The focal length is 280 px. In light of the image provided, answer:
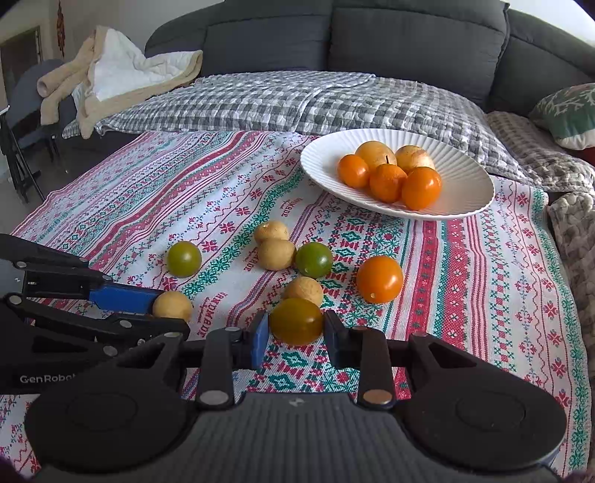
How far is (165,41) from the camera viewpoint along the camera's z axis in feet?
3.306

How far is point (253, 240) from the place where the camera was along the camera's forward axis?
0.246m

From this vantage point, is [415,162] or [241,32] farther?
[241,32]

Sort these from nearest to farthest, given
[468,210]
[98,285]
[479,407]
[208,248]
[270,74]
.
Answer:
[479,407] → [98,285] → [468,210] → [208,248] → [270,74]

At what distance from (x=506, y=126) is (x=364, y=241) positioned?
0.577m

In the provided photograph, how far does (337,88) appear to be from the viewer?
48.5 cm

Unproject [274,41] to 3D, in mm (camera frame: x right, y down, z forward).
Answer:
(-76, -781, 802)

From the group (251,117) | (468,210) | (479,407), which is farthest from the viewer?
(251,117)

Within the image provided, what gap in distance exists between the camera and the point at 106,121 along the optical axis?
0.697 metres

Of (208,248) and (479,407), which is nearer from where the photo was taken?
(479,407)

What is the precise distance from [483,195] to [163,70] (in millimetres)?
1334

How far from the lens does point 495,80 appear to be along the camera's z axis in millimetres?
535

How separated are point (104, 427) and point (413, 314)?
18.1 centimetres

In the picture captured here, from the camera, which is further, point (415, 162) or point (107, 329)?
point (415, 162)

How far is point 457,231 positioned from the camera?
0.234 m

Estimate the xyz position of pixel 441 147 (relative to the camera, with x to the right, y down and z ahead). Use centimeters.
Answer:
(18.9, -13.7, 30.4)

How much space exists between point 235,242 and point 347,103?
316 millimetres

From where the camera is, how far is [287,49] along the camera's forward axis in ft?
2.617

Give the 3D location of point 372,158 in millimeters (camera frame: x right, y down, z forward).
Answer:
(77, -95, 259)

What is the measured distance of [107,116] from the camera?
73.0 centimetres

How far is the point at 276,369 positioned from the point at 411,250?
0.141 meters

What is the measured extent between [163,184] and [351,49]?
2.521ft

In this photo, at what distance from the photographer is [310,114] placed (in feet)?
1.352
